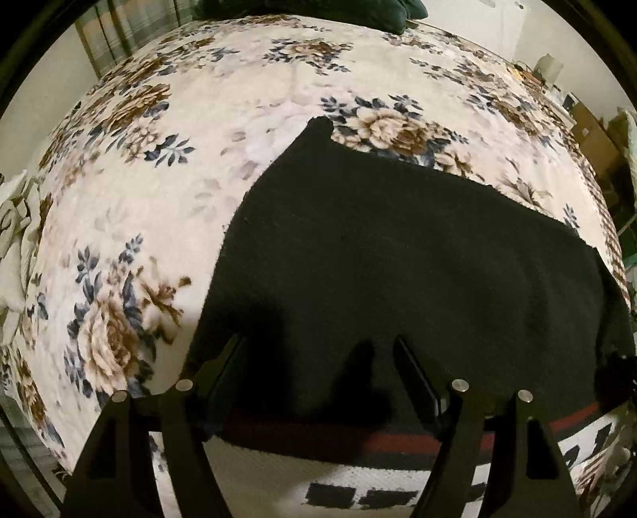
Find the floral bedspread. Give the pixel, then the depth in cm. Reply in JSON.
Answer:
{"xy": [199, 131], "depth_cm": 23.4}

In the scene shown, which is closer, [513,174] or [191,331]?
[191,331]

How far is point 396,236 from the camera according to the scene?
0.180 metres

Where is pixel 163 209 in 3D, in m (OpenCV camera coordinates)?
(-0.153, -0.060, 0.198)

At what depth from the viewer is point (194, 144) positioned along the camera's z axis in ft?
0.746

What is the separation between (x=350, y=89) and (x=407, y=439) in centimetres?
39.4

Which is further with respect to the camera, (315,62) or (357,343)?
(315,62)

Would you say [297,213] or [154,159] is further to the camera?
[154,159]

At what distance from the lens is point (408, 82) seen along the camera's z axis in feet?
0.963

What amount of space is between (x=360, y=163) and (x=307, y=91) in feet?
0.528

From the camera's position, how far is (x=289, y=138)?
22.8 centimetres

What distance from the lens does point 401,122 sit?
0.809ft

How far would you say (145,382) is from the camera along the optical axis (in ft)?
0.480

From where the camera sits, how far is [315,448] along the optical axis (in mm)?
130

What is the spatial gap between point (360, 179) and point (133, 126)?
357 mm

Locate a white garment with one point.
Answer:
(16, 247)

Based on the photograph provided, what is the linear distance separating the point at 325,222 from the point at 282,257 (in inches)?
1.63

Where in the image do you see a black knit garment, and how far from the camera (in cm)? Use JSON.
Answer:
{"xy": [398, 255], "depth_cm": 17.4}

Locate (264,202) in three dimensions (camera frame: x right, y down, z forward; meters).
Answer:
(-0.045, -0.055, 0.190)

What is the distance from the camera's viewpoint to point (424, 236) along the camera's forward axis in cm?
18.0
